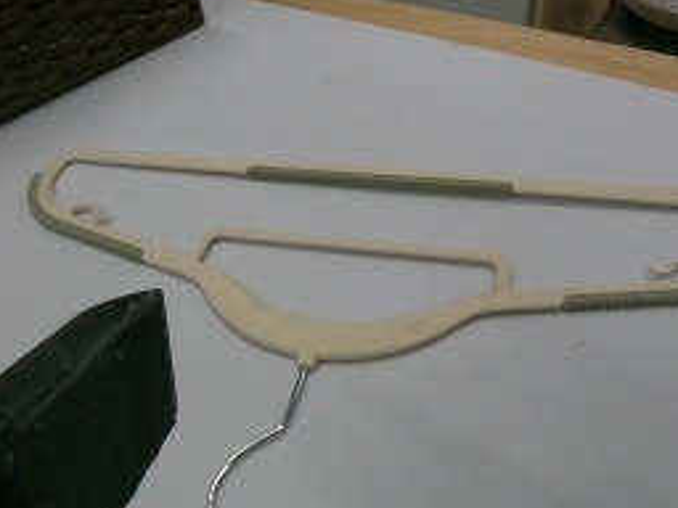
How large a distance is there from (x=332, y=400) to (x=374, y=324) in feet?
0.128

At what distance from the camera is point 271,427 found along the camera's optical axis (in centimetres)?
21.7

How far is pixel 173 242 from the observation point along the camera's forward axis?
30.5cm

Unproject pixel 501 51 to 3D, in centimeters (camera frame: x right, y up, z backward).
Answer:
(13.3, 16.5, -46.4)

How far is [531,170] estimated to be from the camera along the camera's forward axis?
312 millimetres

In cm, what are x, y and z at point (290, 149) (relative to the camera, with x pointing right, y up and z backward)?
(-2.9, 6.3, -35.7)

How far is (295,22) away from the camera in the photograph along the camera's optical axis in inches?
19.73

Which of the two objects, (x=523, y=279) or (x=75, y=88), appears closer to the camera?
(x=523, y=279)

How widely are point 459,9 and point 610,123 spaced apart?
1.338 metres

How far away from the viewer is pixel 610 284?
24.6 cm

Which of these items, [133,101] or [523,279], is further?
[133,101]

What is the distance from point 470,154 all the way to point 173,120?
201 mm

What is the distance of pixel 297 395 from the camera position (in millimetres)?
225

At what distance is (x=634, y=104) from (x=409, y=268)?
0.646 ft

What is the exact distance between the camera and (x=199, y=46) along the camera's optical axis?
0.484 metres

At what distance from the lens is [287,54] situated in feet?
1.494

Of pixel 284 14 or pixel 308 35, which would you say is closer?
pixel 308 35

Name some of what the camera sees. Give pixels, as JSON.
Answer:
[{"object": "hanger", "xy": [380, 326]}]
